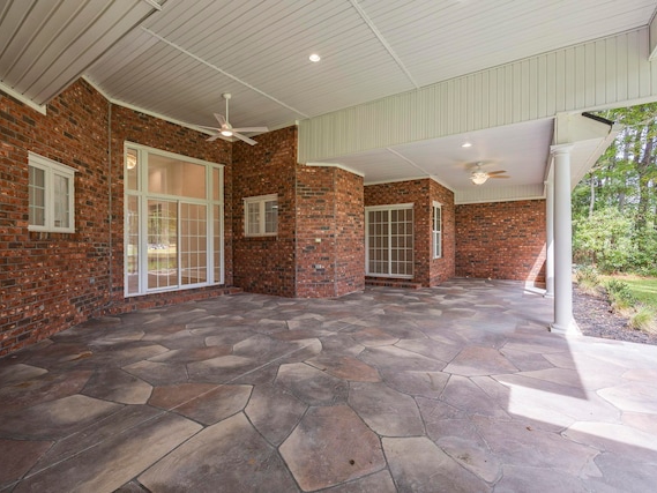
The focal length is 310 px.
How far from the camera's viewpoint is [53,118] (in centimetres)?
404

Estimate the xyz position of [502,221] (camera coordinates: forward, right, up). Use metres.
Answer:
(10.83, 5.96, 0.87)

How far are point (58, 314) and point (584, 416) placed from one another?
5838 millimetres

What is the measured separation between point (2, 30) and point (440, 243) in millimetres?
9911

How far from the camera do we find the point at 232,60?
4443mm

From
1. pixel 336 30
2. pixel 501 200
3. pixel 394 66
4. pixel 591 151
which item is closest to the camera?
pixel 336 30

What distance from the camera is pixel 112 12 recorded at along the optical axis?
7.77 feet

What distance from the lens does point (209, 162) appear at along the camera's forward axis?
23.9 feet

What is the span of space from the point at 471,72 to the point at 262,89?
11.0 feet

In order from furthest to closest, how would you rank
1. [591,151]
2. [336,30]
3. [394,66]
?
[591,151] → [394,66] → [336,30]

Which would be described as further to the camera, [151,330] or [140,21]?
[151,330]

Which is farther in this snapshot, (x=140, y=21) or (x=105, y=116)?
(x=105, y=116)

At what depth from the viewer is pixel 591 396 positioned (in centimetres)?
262

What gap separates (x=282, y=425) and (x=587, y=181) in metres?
18.7

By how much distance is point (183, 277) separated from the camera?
6818 millimetres

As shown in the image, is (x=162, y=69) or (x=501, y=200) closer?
(x=162, y=69)

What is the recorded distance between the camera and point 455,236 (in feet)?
37.9

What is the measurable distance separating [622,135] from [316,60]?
700 inches

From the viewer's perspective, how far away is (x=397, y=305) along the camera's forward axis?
624cm

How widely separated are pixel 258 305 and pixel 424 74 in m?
4.95

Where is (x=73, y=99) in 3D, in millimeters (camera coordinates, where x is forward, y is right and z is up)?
(4432, -3770, 2162)

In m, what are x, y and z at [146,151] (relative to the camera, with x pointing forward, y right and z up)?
(6.11, -3.69, 1.91)

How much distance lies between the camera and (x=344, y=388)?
2629 mm
